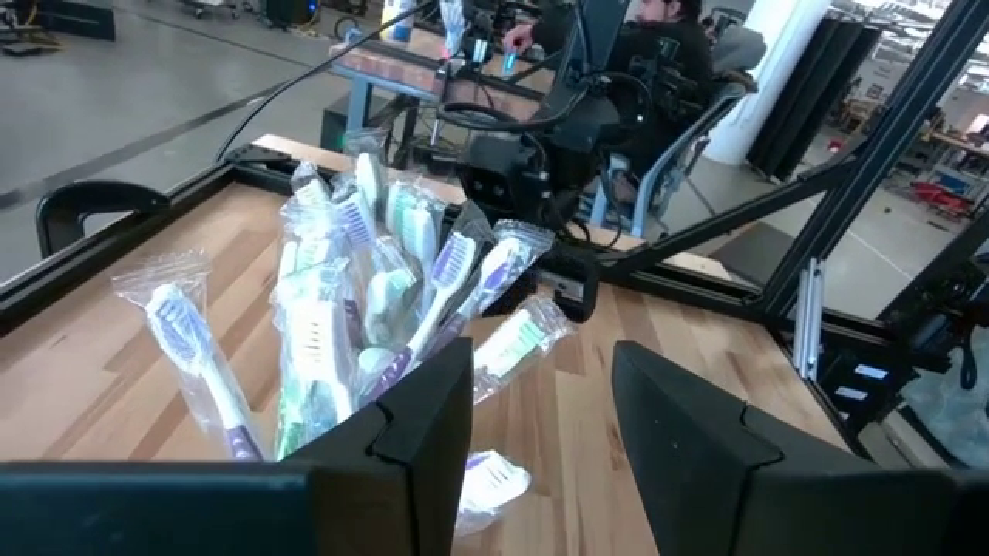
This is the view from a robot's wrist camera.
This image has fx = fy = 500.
how far in front of the tool tip is the toothbrush at pixel (180,329), along the approach
[mm] 56mm
How far to the side of the end effector does the toothbrush at pixel (180,329) lie (mm)? 118mm to the left
